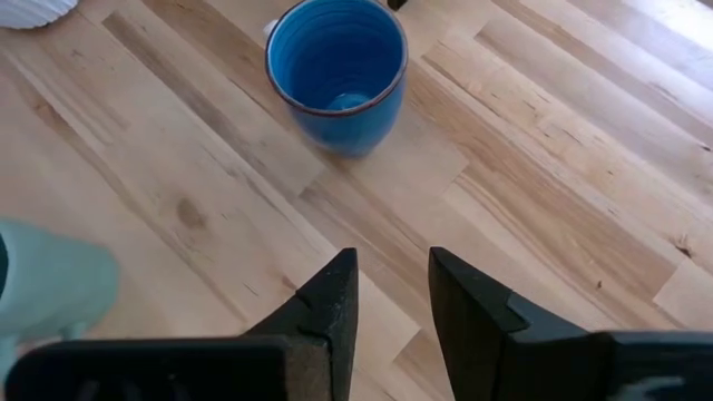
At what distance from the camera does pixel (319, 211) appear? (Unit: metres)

0.302m from the camera.

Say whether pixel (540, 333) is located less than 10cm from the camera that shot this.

Yes.

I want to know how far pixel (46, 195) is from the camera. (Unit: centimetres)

Approximately 32.0cm.

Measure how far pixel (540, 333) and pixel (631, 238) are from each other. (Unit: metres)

Best guess: 0.284m.

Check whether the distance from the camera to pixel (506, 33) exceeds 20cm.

Yes.

